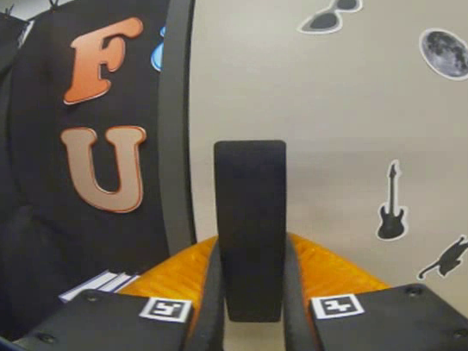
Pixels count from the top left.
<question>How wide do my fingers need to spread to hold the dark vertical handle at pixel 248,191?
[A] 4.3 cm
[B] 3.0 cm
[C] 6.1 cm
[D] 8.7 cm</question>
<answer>B</answer>
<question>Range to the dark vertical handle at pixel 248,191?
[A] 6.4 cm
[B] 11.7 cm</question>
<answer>B</answer>
